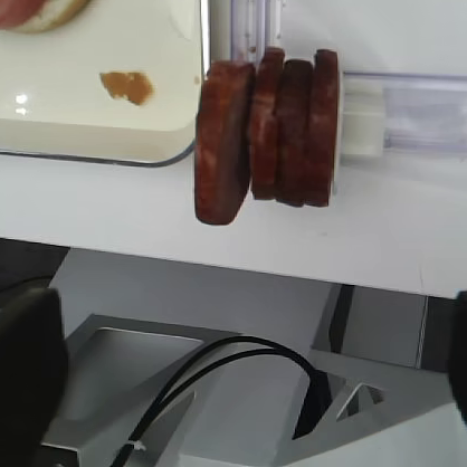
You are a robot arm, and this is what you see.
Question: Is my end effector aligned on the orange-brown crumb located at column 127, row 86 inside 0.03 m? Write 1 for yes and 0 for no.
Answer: 0

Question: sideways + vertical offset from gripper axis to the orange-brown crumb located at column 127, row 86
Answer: left 0.061 m, up 0.021 m

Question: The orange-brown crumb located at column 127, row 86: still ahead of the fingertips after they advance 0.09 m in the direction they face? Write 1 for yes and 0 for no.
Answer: 1

